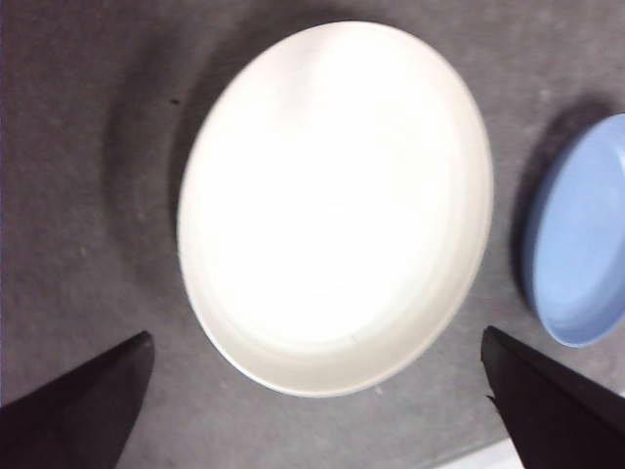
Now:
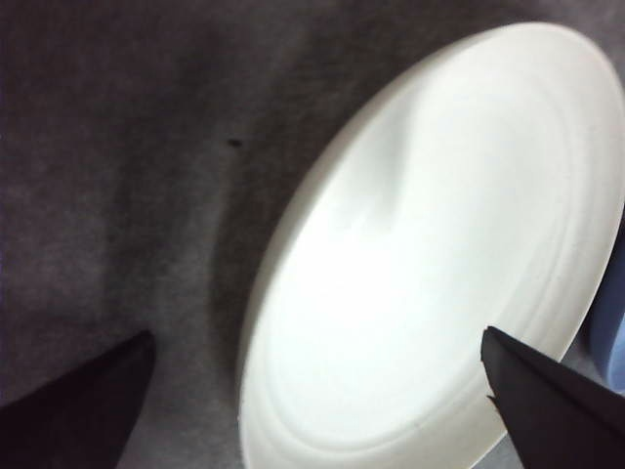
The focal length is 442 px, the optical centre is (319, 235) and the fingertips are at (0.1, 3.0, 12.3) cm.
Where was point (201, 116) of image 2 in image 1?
[153, 85]
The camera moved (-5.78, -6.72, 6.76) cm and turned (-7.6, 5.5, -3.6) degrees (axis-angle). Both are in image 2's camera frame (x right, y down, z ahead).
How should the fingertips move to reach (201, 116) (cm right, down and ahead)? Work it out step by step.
Same point in image 1: (153, 85)
Lens distortion: small
Corrected for the turn = (153, 85) rotated by (7.6, -5.5, 3.6) degrees = (104, -5)
Parallax in y = -5 - 116 = -121 px
Pixels from centre = -5 - 235 = -240 px
Depth = (focal length * move down - pixels from centre * move ahead) / parallax = (442 * (-6.72) - (-240) * 6.76) / (-121) = (-2970.24 - (-1622.4)) / (-121) = -1347.84 / (-121) = 11.1 cm
Right of the camera = (x - centre x) * depth / focal length = (201 - 319) * 11.1 / 442 = -3.0 cm
Down from the camera = (y - centre y) * depth / focal length = (116 - 235) * 11.1 / 442 = -3.0 cm
Offset = (right, down, depth) - fingertips = (-3.0, -3.0, 11.1) - (0.1, 3.0, 12.3) = (-3.1, -6.0, -1.2) cm
If I closed now, would that point be between the fingertips? no
